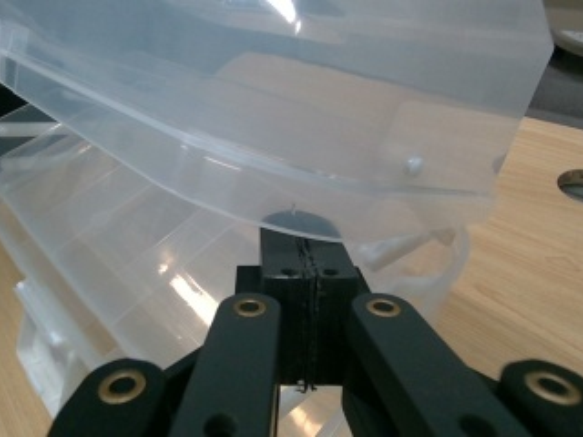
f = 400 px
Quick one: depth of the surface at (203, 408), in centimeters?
About 4.7 cm.
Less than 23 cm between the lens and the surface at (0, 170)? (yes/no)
No.
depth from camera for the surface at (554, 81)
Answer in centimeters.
About 157.9 cm.
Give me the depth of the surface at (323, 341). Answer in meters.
About 0.081 m.
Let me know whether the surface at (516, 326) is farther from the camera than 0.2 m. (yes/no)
Yes.
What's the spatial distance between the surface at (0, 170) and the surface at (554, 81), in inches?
About 72.4 in.
